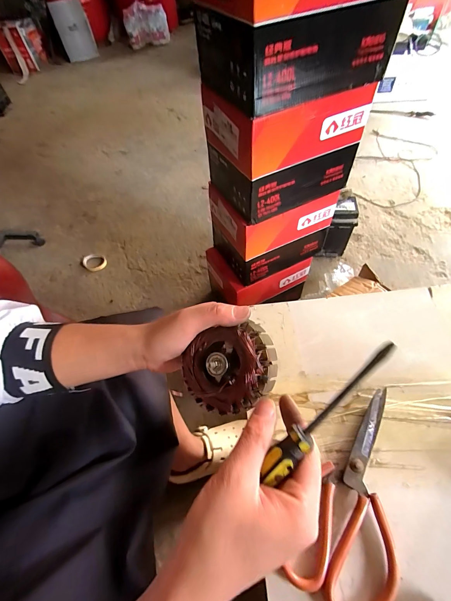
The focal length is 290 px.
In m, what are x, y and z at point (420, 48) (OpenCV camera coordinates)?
(1.032, -1.333, 1.520)

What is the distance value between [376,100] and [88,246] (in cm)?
167.1

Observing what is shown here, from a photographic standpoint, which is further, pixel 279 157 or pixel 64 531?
pixel 279 157

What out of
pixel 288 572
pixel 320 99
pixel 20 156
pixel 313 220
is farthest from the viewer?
pixel 20 156

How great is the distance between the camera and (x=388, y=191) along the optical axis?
1207 millimetres

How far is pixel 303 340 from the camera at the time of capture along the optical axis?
39.1 cm

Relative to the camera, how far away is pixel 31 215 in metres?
1.365

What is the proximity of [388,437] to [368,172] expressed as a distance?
4.161 feet

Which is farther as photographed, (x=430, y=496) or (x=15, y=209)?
(x=15, y=209)

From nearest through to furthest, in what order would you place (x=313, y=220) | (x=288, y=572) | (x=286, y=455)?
(x=286, y=455) → (x=288, y=572) → (x=313, y=220)

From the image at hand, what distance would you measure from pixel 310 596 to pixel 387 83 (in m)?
2.026

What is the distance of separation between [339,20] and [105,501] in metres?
0.693

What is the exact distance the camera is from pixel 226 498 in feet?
0.587

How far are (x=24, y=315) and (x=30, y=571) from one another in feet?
0.925

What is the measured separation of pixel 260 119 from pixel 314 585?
0.544m

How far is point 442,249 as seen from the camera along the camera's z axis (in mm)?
1015

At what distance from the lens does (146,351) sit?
281mm

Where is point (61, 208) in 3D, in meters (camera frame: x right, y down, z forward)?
(-0.797, -0.447, 1.397)

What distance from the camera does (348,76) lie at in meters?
0.428

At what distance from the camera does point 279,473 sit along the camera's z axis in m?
0.198

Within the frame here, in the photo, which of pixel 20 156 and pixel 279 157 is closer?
pixel 279 157

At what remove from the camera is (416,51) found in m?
1.517

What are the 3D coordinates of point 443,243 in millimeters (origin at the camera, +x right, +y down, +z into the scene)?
(778, -203, 1028)
